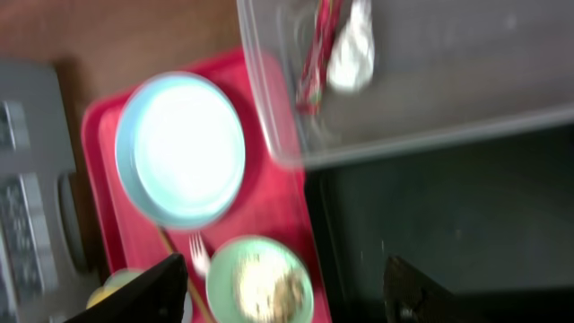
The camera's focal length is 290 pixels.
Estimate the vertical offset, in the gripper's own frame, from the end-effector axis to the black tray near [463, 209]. Down 89 mm.
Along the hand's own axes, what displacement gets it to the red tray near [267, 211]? Left 21 mm, down 125 mm, forward 215 mm.
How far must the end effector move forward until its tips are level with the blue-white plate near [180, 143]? 272 mm.
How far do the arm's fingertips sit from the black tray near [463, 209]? 257 mm.
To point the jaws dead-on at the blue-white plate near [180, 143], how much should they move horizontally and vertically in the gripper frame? Left 133 mm, down 61 mm.
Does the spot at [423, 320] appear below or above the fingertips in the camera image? Below.
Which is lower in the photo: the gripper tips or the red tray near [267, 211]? The gripper tips.
